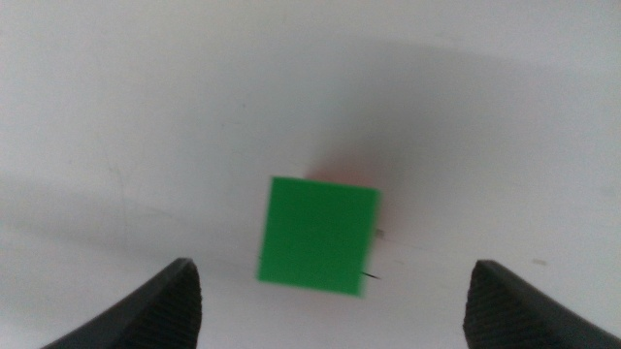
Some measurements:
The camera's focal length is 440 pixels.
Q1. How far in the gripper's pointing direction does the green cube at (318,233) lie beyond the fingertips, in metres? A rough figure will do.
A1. 0.09 metres.

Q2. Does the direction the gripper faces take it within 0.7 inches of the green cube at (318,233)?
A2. No.

